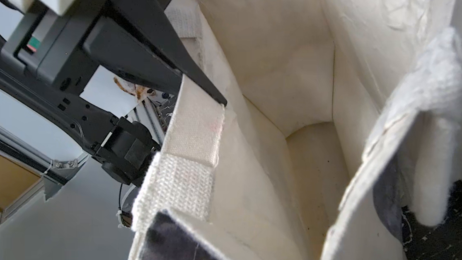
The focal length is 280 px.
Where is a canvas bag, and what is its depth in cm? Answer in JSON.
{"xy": [309, 15], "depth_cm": 27.7}
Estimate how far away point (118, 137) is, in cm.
43.9
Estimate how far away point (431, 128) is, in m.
0.090
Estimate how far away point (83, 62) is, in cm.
15.1
